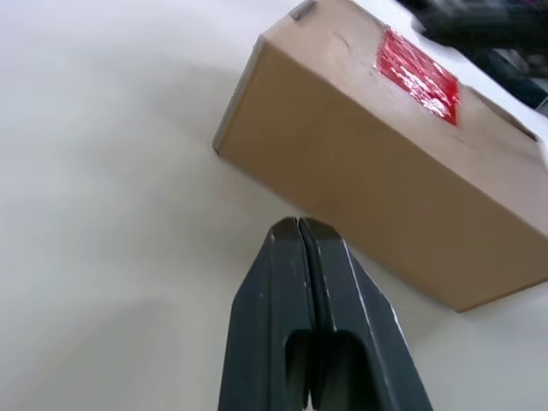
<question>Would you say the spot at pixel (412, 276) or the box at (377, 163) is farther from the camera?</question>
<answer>spot at pixel (412, 276)</answer>
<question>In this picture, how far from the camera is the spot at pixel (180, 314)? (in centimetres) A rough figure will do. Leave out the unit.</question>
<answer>10</answer>
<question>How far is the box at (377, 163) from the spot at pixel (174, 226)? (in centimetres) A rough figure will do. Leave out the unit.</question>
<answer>8</answer>
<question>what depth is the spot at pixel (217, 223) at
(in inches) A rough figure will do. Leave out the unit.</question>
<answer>5</answer>
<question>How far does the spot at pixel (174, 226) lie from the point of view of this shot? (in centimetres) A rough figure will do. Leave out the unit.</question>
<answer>12</answer>
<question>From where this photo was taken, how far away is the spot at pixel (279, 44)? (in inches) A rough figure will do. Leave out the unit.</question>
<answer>4</answer>
